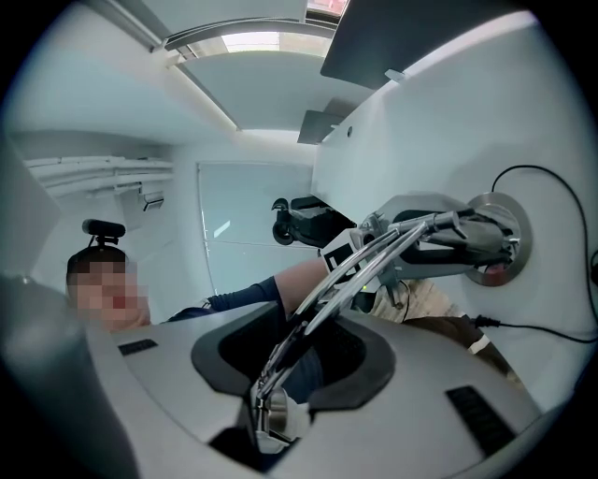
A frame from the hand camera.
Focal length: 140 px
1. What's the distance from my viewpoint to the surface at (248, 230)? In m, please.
About 2.116 metres from the camera.
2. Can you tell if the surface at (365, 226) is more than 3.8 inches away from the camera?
yep
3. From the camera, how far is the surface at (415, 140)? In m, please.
Somewhere near 0.285 metres.
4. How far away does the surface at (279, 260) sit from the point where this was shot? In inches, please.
It's 92.2 inches away.
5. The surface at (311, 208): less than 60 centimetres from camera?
nope
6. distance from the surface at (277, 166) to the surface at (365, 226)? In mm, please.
Around 1895 millimetres.
